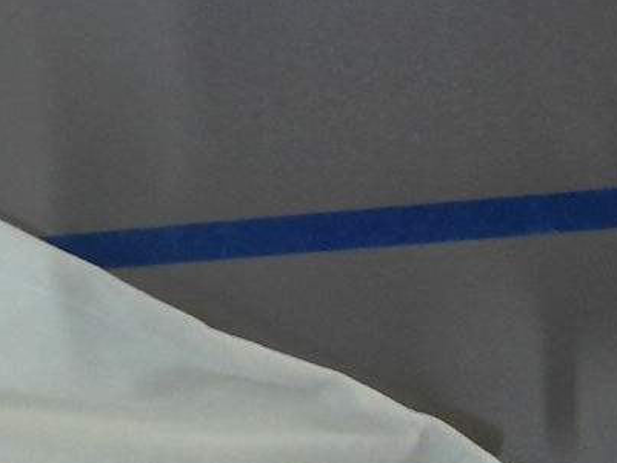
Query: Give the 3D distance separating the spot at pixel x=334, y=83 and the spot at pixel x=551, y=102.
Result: 0.053 meters
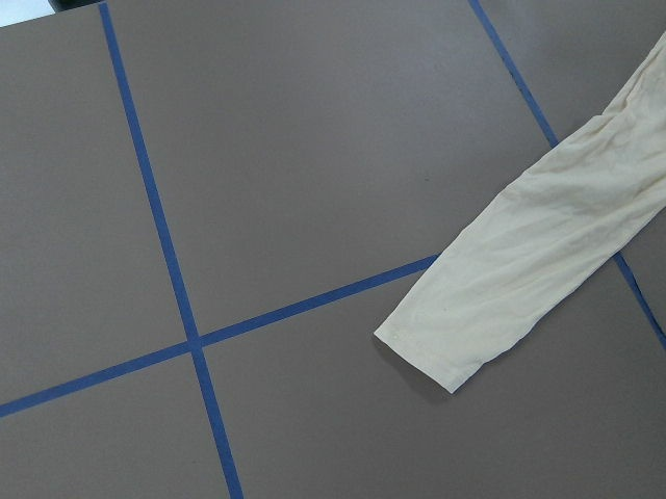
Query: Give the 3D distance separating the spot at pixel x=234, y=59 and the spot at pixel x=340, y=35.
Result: 0.120 meters
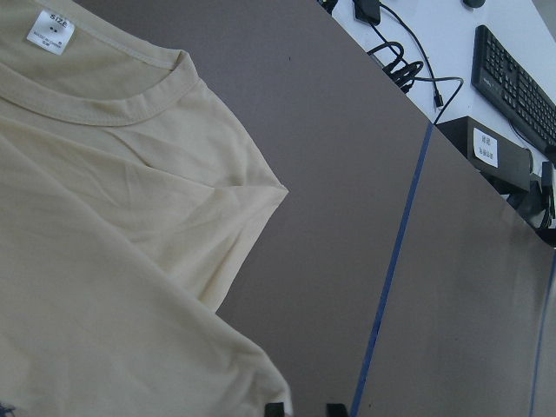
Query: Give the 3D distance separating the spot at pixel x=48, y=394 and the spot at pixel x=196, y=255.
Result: 0.123 meters
